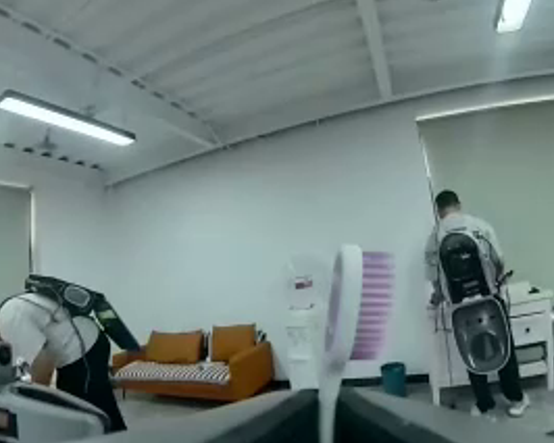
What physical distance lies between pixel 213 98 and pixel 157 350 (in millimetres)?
2729

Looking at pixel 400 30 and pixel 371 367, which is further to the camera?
pixel 371 367

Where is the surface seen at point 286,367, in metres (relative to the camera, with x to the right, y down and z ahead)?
(0.066, 1.461, 2.967)

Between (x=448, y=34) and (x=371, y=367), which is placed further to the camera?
(x=371, y=367)

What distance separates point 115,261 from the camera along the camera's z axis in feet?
12.999

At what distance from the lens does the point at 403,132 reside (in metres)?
2.761

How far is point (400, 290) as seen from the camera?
261.4 centimetres

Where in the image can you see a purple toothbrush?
[375, 308]

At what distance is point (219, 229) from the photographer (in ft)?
11.163

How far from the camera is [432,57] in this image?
2295mm

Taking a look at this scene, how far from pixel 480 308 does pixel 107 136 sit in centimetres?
299.0

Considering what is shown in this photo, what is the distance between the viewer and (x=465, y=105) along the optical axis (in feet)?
8.418

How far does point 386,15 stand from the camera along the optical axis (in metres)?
1.855

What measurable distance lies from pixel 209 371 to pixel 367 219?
6.731 feet

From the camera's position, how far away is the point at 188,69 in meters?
2.317

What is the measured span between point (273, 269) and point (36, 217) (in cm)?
282.9

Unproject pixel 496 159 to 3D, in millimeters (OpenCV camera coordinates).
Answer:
(1991, -607, 2431)

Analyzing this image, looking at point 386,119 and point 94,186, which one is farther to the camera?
point 94,186
